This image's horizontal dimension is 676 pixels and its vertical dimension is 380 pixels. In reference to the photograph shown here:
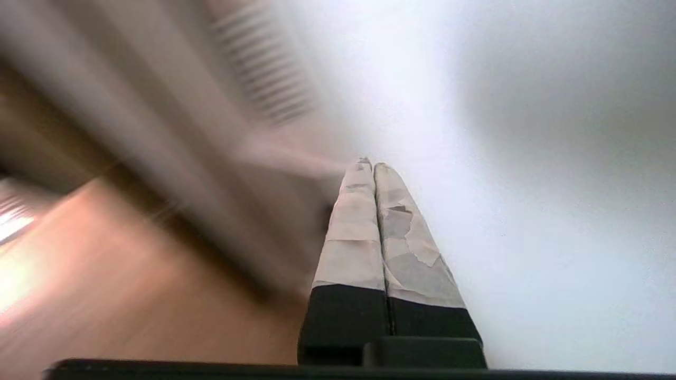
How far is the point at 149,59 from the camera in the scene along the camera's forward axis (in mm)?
564

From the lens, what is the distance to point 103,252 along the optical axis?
1649mm

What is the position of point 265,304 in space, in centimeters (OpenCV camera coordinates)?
(-23.3, 36.1, 107.0)

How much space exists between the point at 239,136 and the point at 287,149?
12.5 cm

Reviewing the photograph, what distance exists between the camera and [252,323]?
41.80 inches

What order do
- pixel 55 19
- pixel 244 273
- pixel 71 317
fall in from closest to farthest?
pixel 55 19
pixel 244 273
pixel 71 317

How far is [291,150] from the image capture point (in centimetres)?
64.9

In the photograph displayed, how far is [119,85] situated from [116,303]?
114.9 cm

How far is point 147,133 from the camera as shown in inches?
24.01

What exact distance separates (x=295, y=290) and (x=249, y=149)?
0.514 m

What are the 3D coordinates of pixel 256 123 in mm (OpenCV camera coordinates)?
(-176, -142, 723)

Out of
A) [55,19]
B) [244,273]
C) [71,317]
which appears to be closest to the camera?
[55,19]

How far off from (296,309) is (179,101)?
0.698 m

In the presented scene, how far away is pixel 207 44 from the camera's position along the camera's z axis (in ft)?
2.002

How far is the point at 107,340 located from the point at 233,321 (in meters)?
0.539

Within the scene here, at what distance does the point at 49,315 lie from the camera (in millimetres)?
1438

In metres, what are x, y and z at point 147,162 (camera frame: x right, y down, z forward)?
(-0.396, -0.058, 0.696)

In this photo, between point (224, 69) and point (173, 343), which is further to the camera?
point (173, 343)

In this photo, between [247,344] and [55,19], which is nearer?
[55,19]

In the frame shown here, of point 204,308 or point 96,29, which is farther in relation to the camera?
point 204,308

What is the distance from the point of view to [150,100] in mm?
585

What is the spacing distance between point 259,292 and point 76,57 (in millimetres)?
755

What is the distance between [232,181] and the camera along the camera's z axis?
2.443 ft
